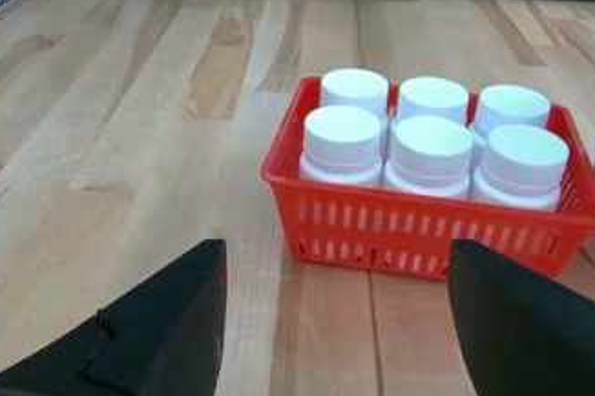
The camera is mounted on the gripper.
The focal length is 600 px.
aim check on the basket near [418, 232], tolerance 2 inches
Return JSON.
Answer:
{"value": false}
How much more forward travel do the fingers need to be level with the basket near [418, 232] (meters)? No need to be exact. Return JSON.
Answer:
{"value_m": 0.15}
